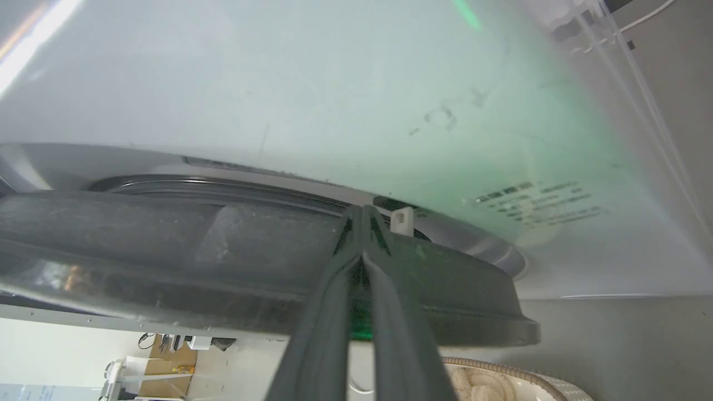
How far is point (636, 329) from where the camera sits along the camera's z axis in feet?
1.237

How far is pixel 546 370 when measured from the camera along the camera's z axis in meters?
0.445

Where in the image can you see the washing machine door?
(166, 251)

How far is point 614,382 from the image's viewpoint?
14.91 inches

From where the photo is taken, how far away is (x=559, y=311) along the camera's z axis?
0.462 metres

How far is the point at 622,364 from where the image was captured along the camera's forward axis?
378 mm

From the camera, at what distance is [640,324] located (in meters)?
0.376
